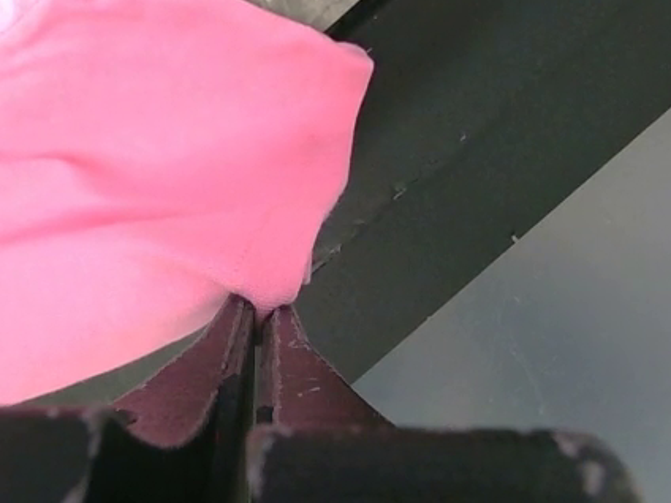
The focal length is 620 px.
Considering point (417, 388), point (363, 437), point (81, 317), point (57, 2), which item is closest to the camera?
point (363, 437)

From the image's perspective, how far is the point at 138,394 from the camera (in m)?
0.085

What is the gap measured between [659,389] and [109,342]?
0.895ft

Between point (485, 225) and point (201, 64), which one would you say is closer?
point (201, 64)

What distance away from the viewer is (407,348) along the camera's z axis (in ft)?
0.933

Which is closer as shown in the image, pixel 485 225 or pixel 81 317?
pixel 81 317

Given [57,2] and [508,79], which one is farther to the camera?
[508,79]

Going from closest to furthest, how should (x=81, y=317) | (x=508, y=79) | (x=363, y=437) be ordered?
1. (x=363, y=437)
2. (x=81, y=317)
3. (x=508, y=79)

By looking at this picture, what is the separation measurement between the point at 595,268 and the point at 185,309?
189 millimetres

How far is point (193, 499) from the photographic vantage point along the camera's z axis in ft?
0.164

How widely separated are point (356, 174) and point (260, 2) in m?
0.075

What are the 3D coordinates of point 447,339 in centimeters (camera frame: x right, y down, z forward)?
(5.0, 4.0, 28.8)

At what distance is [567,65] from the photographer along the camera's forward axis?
257 millimetres

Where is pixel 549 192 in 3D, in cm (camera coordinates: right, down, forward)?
(9.2, -2.6, 27.5)

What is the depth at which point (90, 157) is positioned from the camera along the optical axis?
8.70 inches

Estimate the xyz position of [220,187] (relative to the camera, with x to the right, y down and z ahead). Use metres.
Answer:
(-0.043, -0.024, 0.226)

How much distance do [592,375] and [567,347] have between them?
24 mm

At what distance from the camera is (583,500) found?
33 millimetres

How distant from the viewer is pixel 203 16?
0.713 feet

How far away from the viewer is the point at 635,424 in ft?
1.100

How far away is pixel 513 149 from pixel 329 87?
8.7 cm

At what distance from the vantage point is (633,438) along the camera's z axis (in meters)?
0.338

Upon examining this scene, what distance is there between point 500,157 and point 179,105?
0.437ft
